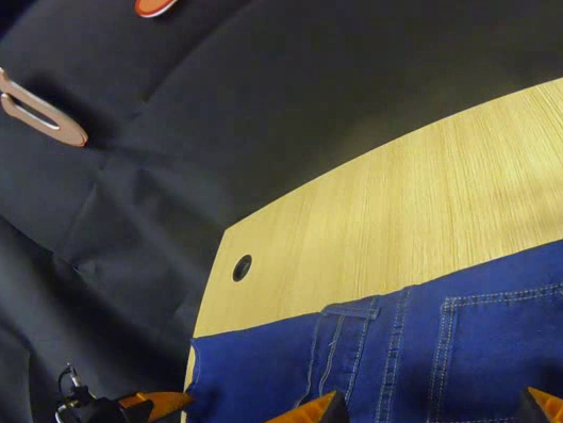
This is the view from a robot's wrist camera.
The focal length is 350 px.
In this photo, does the spot at <319, 134> lie less than 0.2 m from the point the shot was taken from? Yes or no? no
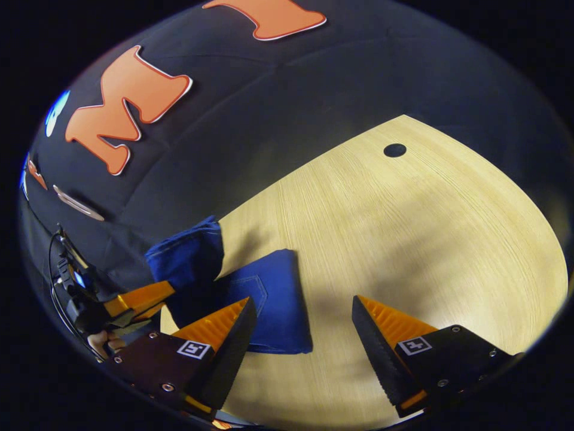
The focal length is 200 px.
In this photo, does the table @ <429, 240> lie less than 0.12 m from the point the shot was taken from? Yes or no? no
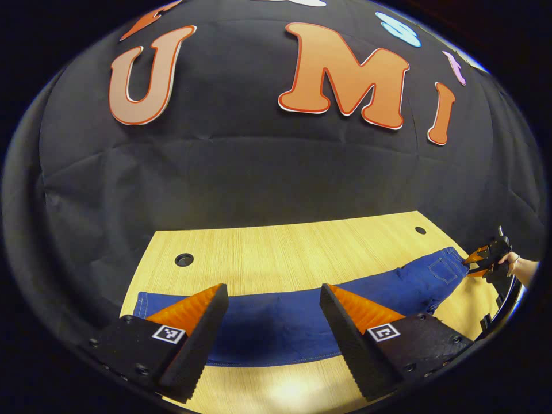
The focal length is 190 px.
In this photo, does the wooden table @ <278, 253> lie less than 0.9 m from the point the shot was taken from? Yes or no? yes
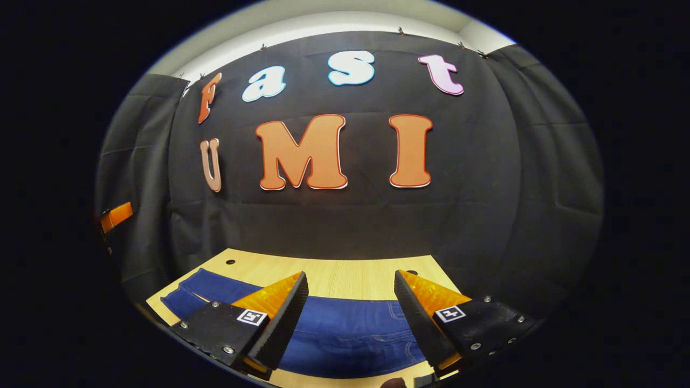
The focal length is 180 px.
In this photo, does the booth wall @ <345, 221> lie less than 0.39 m from the point the shot was taken from? Yes or no? no
